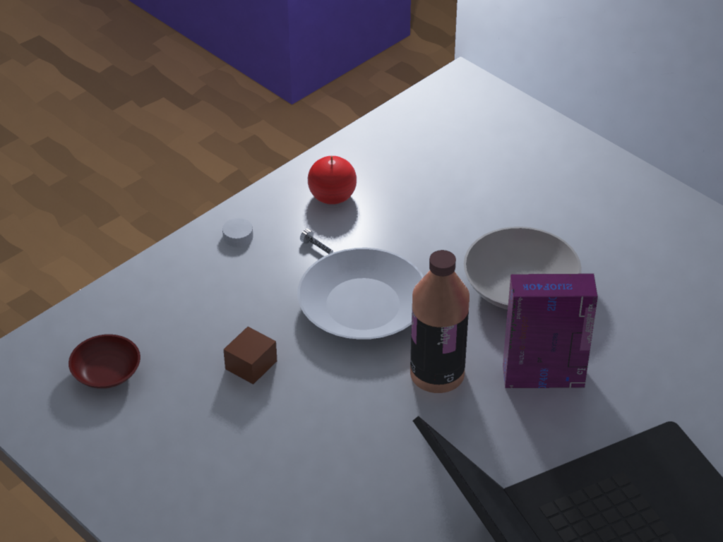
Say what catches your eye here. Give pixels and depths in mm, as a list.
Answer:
- block (250, 355): 1849 mm
- bolt (309, 238): 2033 mm

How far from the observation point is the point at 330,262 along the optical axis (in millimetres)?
1989

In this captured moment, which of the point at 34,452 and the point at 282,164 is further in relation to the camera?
the point at 282,164

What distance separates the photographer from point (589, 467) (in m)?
1.75

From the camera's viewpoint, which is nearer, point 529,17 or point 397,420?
point 397,420

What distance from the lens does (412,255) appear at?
202.7 cm

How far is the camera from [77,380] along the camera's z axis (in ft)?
6.04

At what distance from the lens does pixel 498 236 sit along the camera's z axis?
79.01 inches

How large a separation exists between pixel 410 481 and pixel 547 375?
21.9 centimetres

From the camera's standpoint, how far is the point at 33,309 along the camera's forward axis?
9.358 feet

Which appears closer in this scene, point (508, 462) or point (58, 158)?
point (508, 462)

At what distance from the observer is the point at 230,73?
11.082 ft

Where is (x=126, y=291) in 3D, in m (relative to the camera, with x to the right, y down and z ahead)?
(-0.300, 0.026, 1.980)

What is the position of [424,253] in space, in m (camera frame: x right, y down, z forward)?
(0.083, -0.023, 2.029)

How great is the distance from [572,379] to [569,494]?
171 millimetres

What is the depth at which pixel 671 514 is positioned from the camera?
1.71 meters

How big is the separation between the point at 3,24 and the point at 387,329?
1919 millimetres

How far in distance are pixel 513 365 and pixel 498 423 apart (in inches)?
2.75
